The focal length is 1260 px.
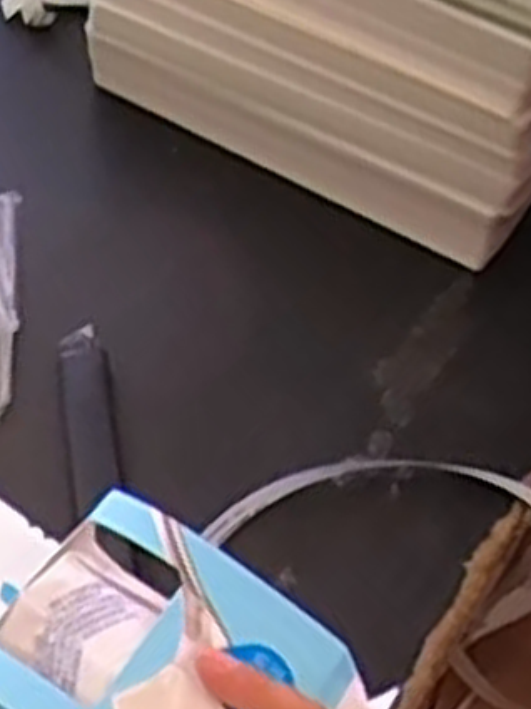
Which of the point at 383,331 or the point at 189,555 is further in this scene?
the point at 383,331

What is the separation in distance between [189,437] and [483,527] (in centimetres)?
14.7

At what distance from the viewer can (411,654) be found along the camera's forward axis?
22.10 inches

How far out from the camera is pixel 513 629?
0.697 m

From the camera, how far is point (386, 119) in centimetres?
65.5

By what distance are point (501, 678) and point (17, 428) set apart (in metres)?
0.291

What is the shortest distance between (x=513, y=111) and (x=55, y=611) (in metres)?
0.367

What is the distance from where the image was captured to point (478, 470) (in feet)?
2.027

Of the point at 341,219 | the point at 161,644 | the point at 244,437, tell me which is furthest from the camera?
the point at 341,219

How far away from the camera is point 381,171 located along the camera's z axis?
2.228 ft

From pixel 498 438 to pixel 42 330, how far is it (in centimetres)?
24.1

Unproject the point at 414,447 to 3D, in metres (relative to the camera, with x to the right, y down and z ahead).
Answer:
(0.074, 0.046, 0.628)

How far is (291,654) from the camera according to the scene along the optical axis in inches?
15.55

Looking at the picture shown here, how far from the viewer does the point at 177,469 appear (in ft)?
1.979

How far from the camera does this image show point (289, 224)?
70.9 cm

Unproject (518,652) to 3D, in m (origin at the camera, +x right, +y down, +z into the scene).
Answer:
(0.136, 0.161, 0.692)

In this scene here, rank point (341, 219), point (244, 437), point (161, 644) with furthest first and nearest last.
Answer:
1. point (341, 219)
2. point (244, 437)
3. point (161, 644)

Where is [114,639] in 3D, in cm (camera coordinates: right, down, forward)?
(-4.6, 8.7, 38.5)

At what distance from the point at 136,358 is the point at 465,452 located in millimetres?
171

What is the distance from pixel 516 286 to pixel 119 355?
0.230 m

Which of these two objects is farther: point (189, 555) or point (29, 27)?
point (29, 27)

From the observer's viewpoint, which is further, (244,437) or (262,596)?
(244,437)

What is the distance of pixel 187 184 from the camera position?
726 mm
